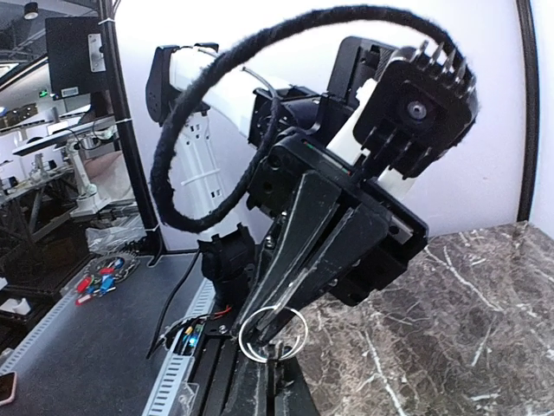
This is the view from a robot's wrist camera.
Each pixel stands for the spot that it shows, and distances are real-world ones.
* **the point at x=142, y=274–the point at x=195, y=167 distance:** 0.379 m.
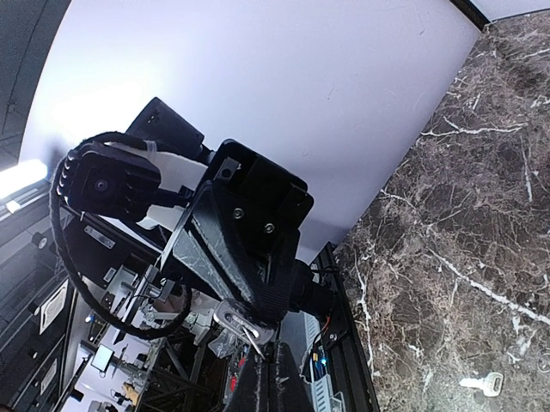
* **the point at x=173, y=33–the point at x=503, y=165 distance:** 0.691 m.
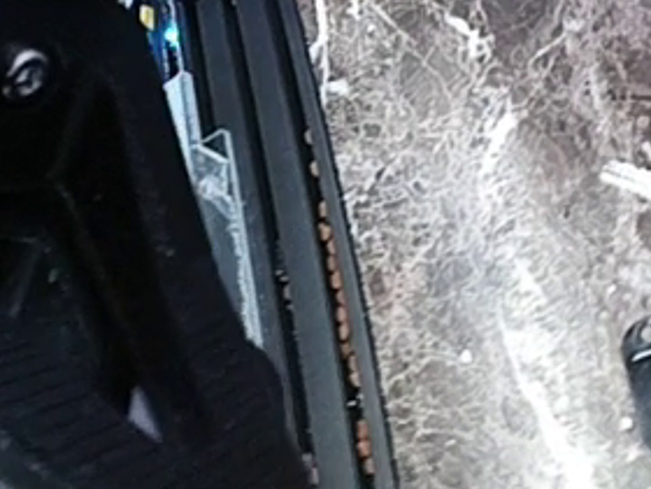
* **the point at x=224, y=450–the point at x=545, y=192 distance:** 0.255 m.
